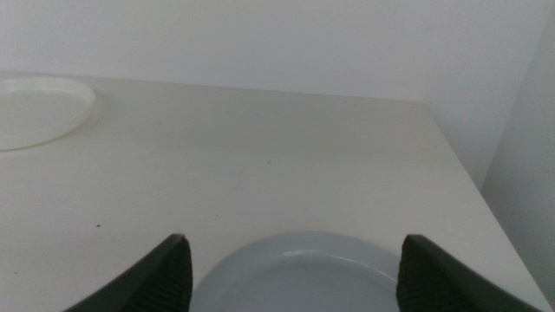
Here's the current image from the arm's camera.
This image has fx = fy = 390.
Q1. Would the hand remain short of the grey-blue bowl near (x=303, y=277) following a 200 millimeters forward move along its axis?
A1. No

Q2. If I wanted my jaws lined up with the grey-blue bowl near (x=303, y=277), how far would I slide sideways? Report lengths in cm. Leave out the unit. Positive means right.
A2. 1.4

